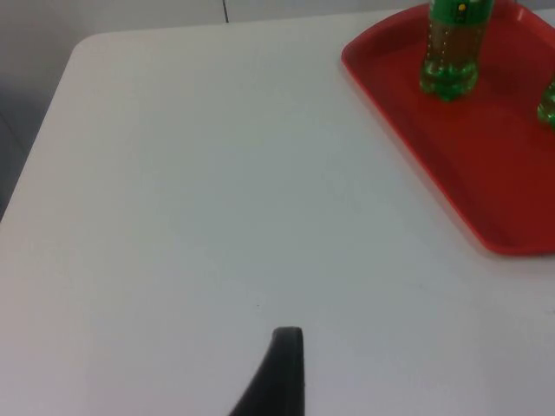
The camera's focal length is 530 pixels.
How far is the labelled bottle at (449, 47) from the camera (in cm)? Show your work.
Real size ≈ 5.3 cm
Edge pixels: (427, 44), (478, 52)
Size in pixels = √((478 - 427)² + (52 - 44)²) = 52 px
Distance from the camera = focal length × real size / size in pixels = 530 × 5.3 / 52 = 54.0 cm
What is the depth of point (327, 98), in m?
0.621
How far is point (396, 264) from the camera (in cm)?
46.5
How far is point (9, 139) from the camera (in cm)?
89.6
